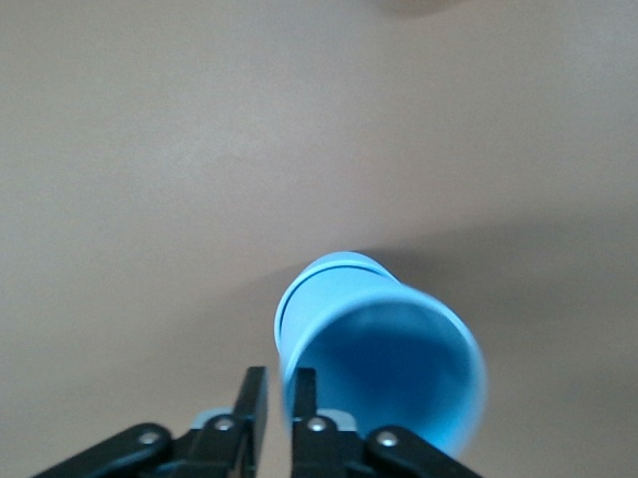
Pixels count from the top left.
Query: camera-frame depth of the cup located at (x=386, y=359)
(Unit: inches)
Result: 8.9 in.
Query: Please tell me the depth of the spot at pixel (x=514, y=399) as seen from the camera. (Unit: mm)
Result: 341 mm.
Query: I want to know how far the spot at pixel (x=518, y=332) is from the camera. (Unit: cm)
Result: 33.4 cm.
